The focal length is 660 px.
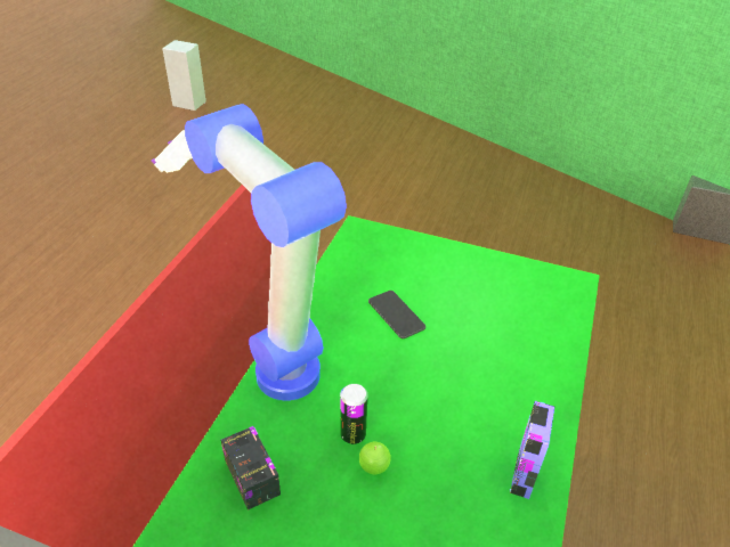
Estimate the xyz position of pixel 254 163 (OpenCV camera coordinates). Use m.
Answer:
(-0.191, -0.191, 1.143)

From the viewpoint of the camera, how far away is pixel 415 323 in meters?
1.59

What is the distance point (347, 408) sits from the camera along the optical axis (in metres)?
1.26

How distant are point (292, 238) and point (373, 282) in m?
0.68

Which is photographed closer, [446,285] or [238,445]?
[238,445]

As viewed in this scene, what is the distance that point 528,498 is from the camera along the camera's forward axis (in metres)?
1.25

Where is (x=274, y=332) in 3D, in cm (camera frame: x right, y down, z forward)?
(-18.0, 11.7, 130.8)

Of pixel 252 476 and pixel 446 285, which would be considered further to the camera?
pixel 446 285

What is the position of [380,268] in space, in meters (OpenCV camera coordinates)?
(0.041, -0.014, 1.750)

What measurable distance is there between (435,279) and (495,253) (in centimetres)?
20.9

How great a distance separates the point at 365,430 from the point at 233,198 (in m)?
0.77

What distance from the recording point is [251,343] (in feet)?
4.55

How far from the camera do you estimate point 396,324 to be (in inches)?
62.37

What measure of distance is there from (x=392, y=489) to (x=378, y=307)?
1.618ft

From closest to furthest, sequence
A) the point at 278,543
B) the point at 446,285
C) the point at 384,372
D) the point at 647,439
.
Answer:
the point at 278,543
the point at 384,372
the point at 446,285
the point at 647,439

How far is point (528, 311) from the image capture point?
64.61 inches

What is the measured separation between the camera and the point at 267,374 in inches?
54.76

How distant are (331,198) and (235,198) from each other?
77.1 cm

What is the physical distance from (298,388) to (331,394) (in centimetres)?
7.8

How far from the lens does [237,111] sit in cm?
129.6

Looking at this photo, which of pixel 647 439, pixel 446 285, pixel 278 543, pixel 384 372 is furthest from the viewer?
pixel 647 439

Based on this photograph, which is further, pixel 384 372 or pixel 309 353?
pixel 384 372

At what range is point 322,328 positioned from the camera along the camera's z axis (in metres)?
1.58
